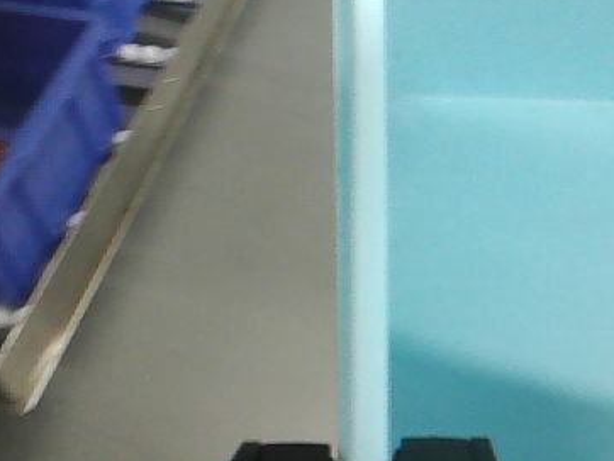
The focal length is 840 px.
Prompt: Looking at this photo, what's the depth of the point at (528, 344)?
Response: 20.7 centimeters

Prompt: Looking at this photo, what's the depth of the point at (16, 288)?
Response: 111.7 centimeters

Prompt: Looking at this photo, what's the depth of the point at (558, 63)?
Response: 23.0 centimeters

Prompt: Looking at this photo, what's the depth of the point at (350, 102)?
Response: 11.8 centimeters

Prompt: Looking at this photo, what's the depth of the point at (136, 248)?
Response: 128.3 centimeters

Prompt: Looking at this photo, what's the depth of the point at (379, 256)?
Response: 11.2 centimeters

